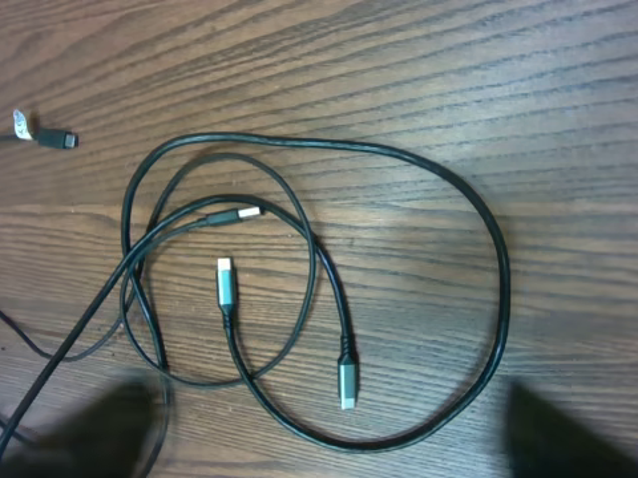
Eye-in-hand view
> Range to the spot at (76, 323)? Roughly is fine. Use a full sentence.
From the look of it, the spot at (76, 323) is 30 cm from the camera.
> Need depth of the spot at (194, 314) from the camera. Roughly is fine. Use a full sentence.
Looking through the camera, the spot at (194, 314) is about 28 cm away.
> So which is further, the spot at (275, 449) or the spot at (0, 157)? Use a full sentence.
Measured from the camera, the farther of the spot at (275, 449) and the spot at (0, 157) is the spot at (0, 157).
> Compute the depth of the spot at (269, 348) in camera coordinates. Roughly is fine. Use a full sentence.
The camera depth at the spot at (269, 348) is 26 cm.
> Tell me which of the spot at (95, 272) and the spot at (384, 314) is more distant from the lens. Use a full sentence.
Of the spot at (95, 272) and the spot at (384, 314), the one sitting further away is the spot at (95, 272).
> How much distance lies between the spot at (269, 348) and the spot at (0, 157), point to point? Roughly is fine. Use a full sentence.
The distance from the spot at (269, 348) to the spot at (0, 157) is 25 cm.
